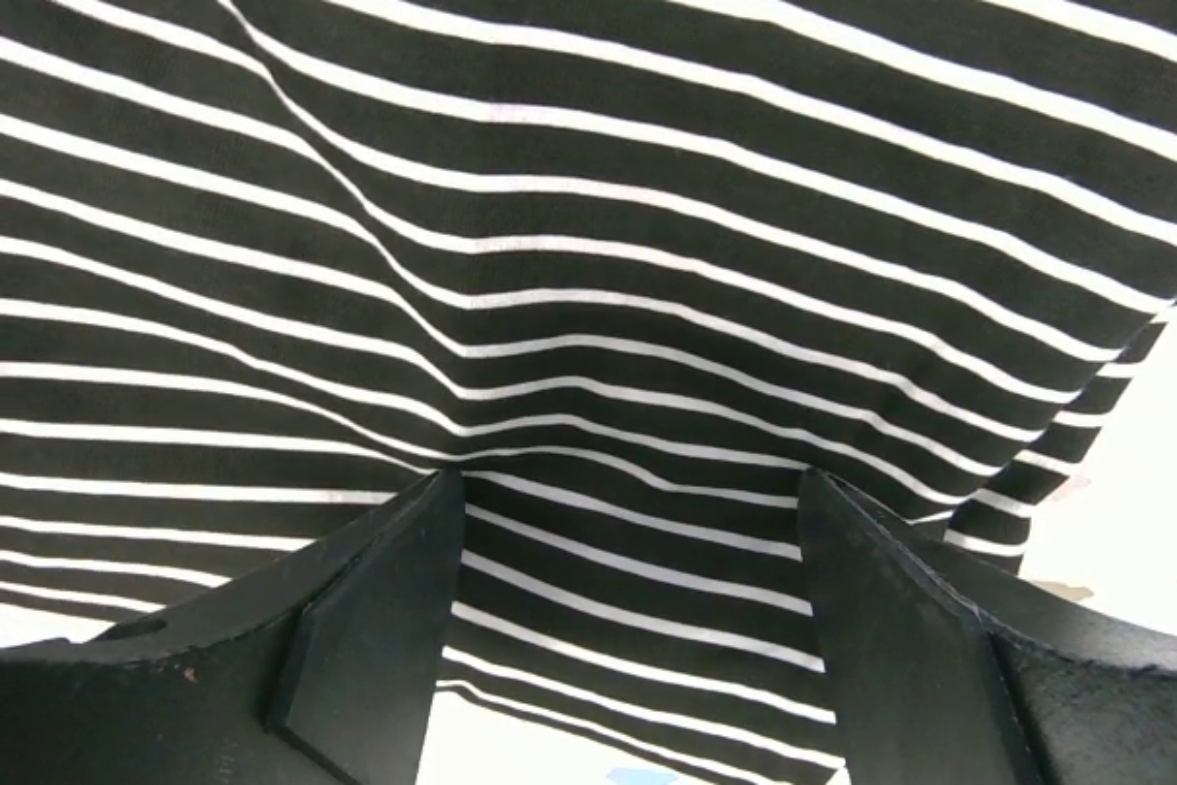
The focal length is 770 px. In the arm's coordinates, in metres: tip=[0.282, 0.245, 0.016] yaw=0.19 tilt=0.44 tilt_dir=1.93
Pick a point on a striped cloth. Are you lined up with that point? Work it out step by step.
Striped cloth: pixel (631, 221)
Spot straight below the gripper: (630, 480)
Error right in the picture ≈ 0.001 m
Error up in the picture ≈ 0.054 m
Picture right, in the arm's axes = (cos(yaw), sin(yaw)) = (cos(0.19), sin(0.19)) = (0.982, 0.189)
Picture up, in the arm's axes = (-sin(yaw), cos(yaw)) = (-0.189, 0.982)
Move = error right × picture right + error up × picture up = 0.001 × (0.982, 0.189) + 0.054 × (-0.189, 0.982) = (-0.009, 0.053) m
New position = tip + move = (0.282, 0.245) + (-0.009, 0.053) = (0.273, 0.298) m
Distance to move = √((-0.009)² + 0.053²) = 0.054 m
Lined up (within 0.02 m)? 0.054 ≥ 0.02, so no
